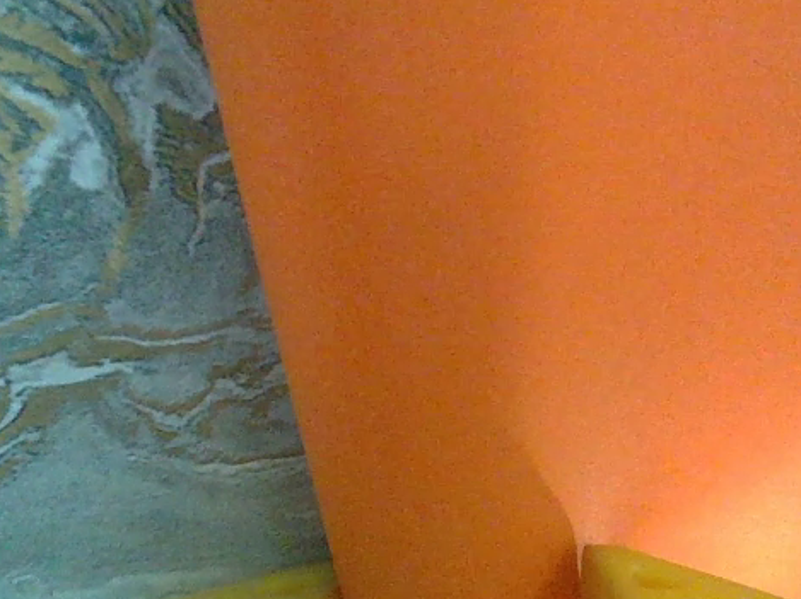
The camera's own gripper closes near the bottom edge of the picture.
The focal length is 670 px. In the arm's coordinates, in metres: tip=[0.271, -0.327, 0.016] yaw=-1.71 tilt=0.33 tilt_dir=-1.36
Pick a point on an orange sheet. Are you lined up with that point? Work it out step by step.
Orange sheet: pixel (584, 178)
Where the gripper would land: (460, 584)
Gap right in the image ≈ 0.014 m
Gap up in the image ≈ 0.054 m
Image right, in the arm's axes = (cos(yaw), sin(yaw)) = (cos(-1.71), sin(-1.71)) = (-0.139, -0.990)
Image up, in the arm's axes = (-sin(yaw), cos(yaw)) = (0.990, -0.139)
Move = gap right × image right + gap up × image up = 0.014 × (-0.139, -0.990) + 0.054 × (0.990, -0.139) = (0.052, -0.021) m
New position = tip + move = (0.271, -0.327) + (0.052, -0.021) = (0.323, -0.348) m
Distance to move = √(0.052² + (-0.021)²) = 0.056 m
Lined up (within 0.02 m)? 0.056 ≥ 0.02, so no
